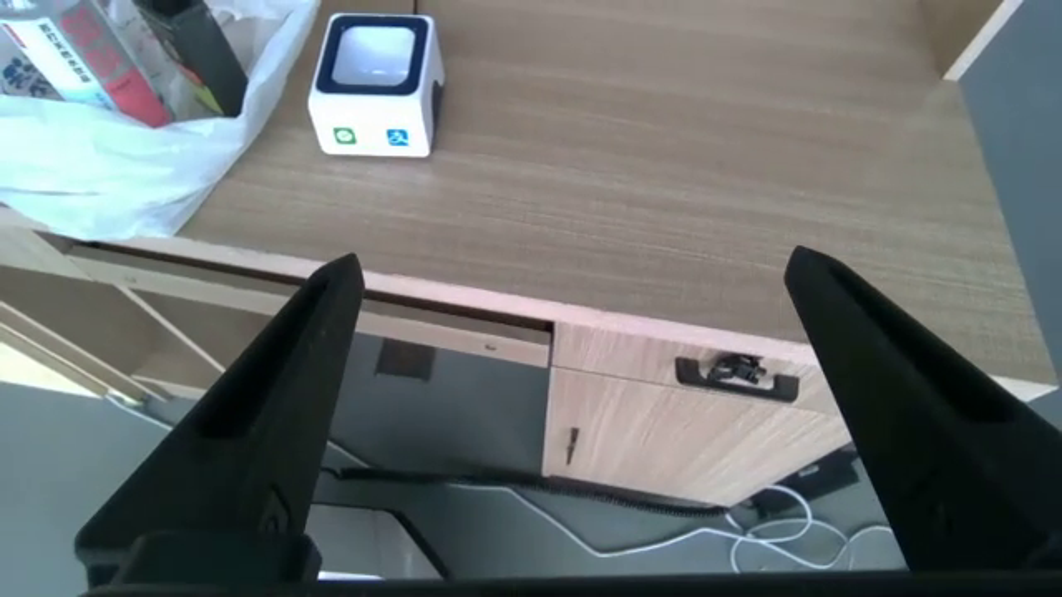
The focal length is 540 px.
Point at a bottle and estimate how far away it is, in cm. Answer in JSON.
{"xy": [60, 30], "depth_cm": 34.4}
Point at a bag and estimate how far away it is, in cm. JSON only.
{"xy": [108, 176], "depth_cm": 40.4}
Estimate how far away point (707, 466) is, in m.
0.753
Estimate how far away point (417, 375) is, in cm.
115.7
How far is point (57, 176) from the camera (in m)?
0.394
